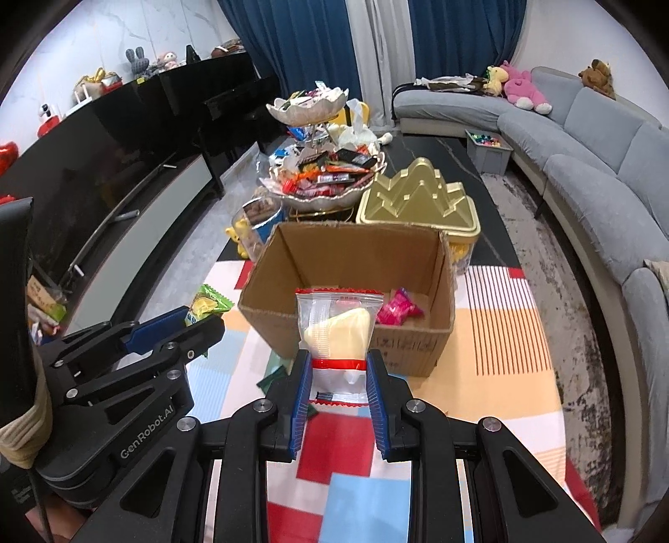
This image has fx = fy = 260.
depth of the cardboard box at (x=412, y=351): 26.4 cm
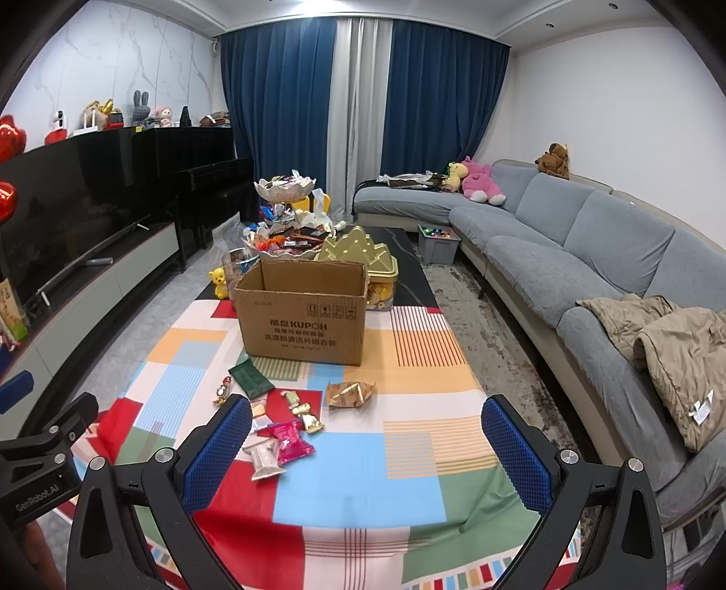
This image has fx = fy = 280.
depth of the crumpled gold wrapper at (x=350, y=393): 43.4 cm
